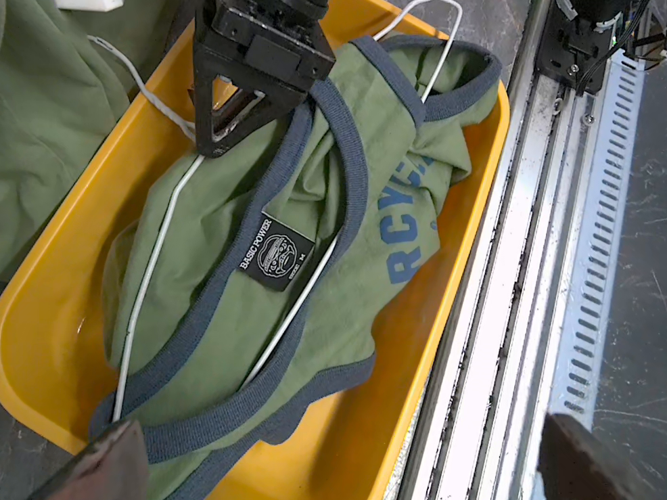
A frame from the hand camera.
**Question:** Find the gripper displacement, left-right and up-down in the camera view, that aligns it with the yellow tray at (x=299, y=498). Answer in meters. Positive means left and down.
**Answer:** 0.028, 0.222

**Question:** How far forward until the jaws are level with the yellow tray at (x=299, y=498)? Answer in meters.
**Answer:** 0.123

